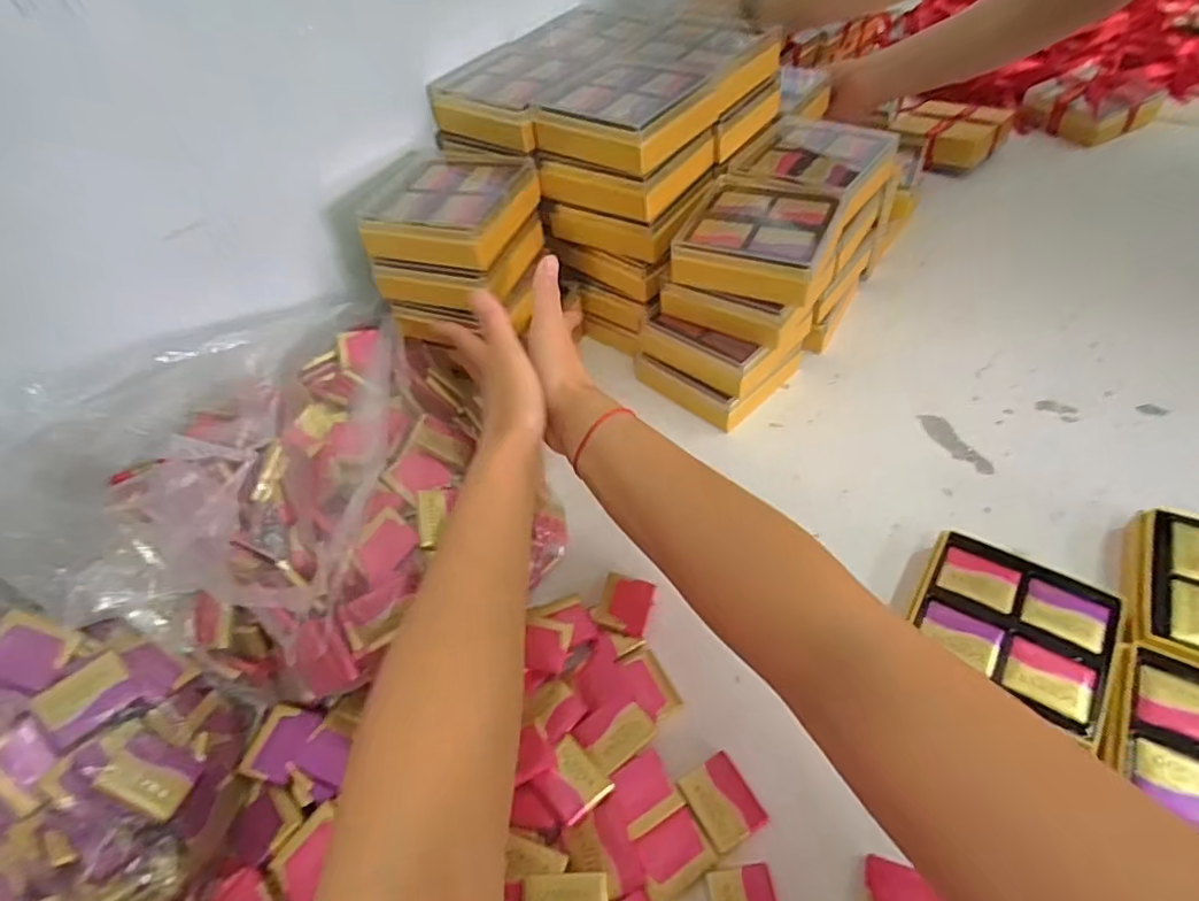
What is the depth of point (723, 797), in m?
0.33
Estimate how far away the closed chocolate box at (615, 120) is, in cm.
47.0
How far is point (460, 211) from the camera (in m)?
0.46
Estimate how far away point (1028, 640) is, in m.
0.35
